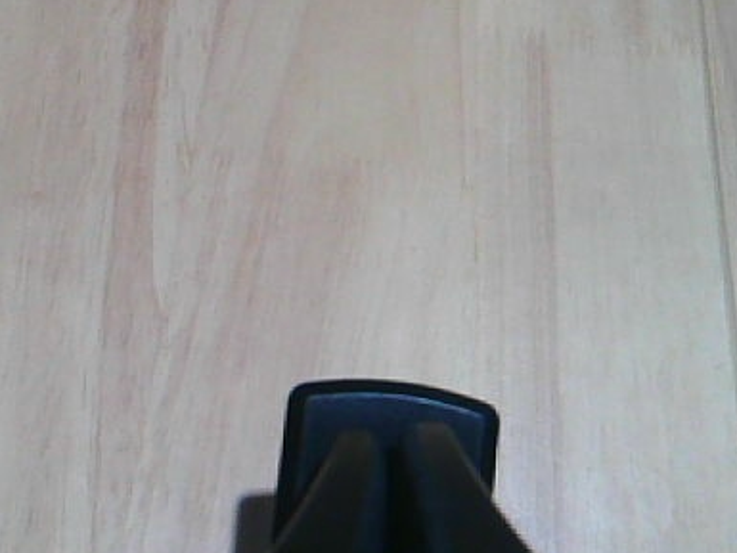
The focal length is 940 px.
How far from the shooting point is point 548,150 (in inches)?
10.36

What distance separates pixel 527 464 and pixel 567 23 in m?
0.135

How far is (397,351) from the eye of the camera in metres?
0.237

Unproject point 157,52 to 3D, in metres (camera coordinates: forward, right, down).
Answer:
(0.267, -0.059, -0.063)

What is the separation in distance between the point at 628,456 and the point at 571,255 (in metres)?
0.054

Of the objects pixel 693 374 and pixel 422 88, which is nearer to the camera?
pixel 693 374

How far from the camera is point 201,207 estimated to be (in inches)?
9.78

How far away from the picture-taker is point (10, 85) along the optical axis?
0.259 meters

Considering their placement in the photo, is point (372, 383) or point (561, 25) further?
point (561, 25)

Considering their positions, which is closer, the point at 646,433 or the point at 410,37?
the point at 646,433

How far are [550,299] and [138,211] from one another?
0.109 m

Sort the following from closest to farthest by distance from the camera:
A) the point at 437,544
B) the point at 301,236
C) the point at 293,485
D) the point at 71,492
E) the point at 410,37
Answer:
the point at 437,544 → the point at 293,485 → the point at 71,492 → the point at 301,236 → the point at 410,37

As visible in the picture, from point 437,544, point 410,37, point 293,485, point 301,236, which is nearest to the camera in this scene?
point 437,544

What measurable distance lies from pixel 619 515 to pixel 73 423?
13.0cm

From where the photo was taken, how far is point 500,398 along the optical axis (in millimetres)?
233

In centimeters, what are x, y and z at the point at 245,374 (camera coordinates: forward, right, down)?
(23.2, -3.0, 2.4)

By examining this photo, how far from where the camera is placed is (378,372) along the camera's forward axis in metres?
0.235

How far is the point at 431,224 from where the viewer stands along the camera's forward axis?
251 mm

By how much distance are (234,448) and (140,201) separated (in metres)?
0.070

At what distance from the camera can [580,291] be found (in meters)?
0.246

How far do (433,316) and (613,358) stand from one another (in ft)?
0.153

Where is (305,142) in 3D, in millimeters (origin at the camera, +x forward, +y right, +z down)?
(259, -17, -37)

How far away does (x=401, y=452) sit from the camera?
0.111 m
